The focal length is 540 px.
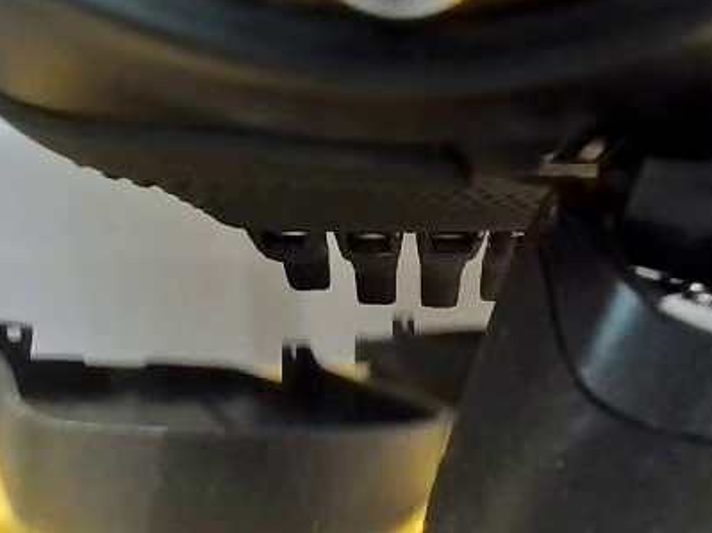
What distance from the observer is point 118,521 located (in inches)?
4.76

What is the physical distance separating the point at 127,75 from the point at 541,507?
0.224 ft

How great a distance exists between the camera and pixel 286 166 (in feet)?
0.226

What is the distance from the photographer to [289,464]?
0.119 m

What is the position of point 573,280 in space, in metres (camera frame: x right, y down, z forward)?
(0.025, 0.002, 0.061)

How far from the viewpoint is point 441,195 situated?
7.4 cm

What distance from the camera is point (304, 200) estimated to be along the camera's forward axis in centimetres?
8.1

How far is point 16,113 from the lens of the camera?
0.228 feet

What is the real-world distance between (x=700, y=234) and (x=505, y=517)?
43 millimetres

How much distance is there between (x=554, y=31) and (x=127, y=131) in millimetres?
48

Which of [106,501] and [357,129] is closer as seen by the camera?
[357,129]

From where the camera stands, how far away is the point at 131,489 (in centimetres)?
11.9

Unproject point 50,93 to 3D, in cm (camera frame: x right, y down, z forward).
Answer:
(-3.2, -1.8, 6.5)

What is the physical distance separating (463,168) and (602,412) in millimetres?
33

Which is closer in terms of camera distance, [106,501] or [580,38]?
[580,38]

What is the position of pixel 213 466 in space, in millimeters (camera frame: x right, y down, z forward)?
(-30, 43, 117)

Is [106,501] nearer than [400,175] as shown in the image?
No

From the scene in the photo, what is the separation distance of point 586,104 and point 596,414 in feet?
0.112

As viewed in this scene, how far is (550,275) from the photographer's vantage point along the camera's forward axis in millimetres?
63

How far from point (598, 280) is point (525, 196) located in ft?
0.060

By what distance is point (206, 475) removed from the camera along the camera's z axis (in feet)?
0.385
